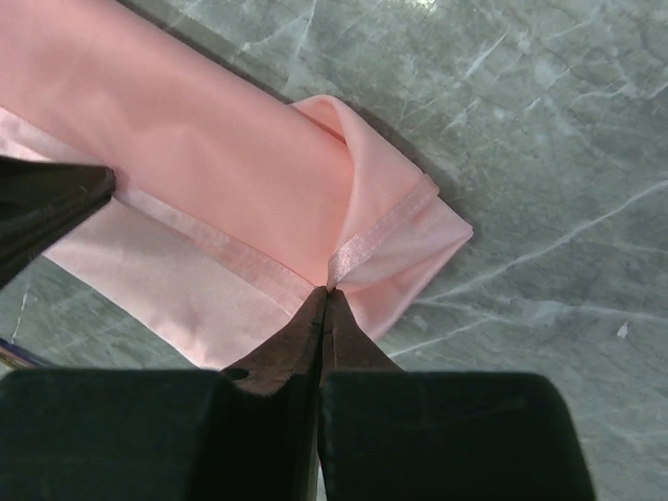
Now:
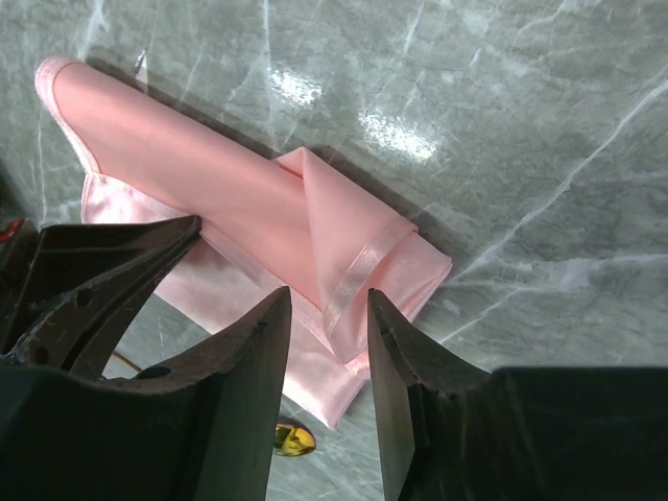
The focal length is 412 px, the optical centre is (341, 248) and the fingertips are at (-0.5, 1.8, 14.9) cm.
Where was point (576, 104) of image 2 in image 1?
[601, 174]
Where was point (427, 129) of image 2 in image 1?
[460, 155]
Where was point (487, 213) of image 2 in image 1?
[489, 246]
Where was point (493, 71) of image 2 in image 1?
[543, 123]
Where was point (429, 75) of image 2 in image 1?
[482, 106]
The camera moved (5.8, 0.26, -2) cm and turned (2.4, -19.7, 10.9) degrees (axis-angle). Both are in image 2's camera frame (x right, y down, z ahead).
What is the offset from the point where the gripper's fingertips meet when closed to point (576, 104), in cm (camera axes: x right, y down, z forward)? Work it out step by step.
Same point in image 1: (601, 174)
Lens distortion: small
With the camera's turn undone = (601, 174) rotated by (-2.4, 19.7, -10.9) degrees = (833, 88)
Disparity in x = 833 - 576 = 257 px
Pixels from centre = 833 - 341 = 492 px
Depth = (focal length * move right - pixels from centre * move ahead) / disparity = (412 * 5.8 - 492 * (-2)) / 257 = (2389.6 - (-984)) / 257 = 3373.6 / 257 = 13.1 cm
Right of the camera = (x - centre x) * depth / focal length = (576 - 341) * 13.1 / 412 = 7.5 cm
Down from the camera = (y - centre y) * depth / focal length = (104 - 248) * 13.1 / 412 = -4.6 cm
Offset = (right, down, depth) - fingertips = (7.5, -4.6, 13.1) - (-0.5, 1.8, 14.9) = (8.0, -6.4, -1.8) cm
Between the fingers? no
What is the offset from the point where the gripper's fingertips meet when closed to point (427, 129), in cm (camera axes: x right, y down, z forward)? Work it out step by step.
Same point in image 1: (460, 155)
Lens distortion: small
With the camera's turn undone = (460, 155) rotated by (-2.4, 19.7, -10.9) degrees = (611, 120)
Disparity in x = 611 - 427 = 184 px
Pixels from centre = 611 - 341 = 270 px
Depth = (focal length * move right - pixels from centre * move ahead) / disparity = (412 * 5.8 - 270 * (-2)) / 184 = (2389.6 - (-540)) / 184 = 2929.6 / 184 = 15.9 cm
Right of the camera = (x - centre x) * depth / focal length = (427 - 341) * 15.9 / 412 = 3.3 cm
Down from the camera = (y - centre y) * depth / focal length = (129 - 248) * 15.9 / 412 = -4.6 cm
Offset = (right, down, depth) - fingertips = (3.3, -4.6, 15.9) - (-0.5, 1.8, 14.9) = (3.8, -6.4, 1.0) cm
Between the fingers? no
